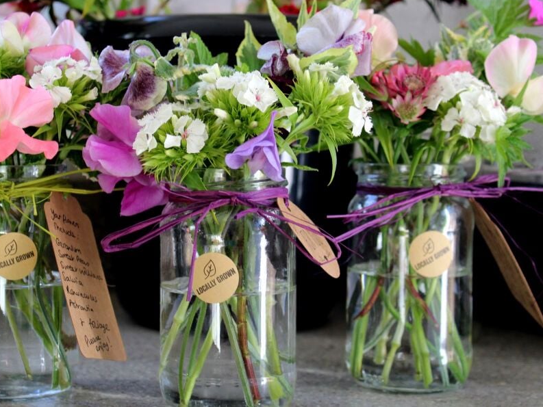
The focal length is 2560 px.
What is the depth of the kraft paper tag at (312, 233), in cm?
139.2
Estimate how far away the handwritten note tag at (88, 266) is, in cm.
140.8
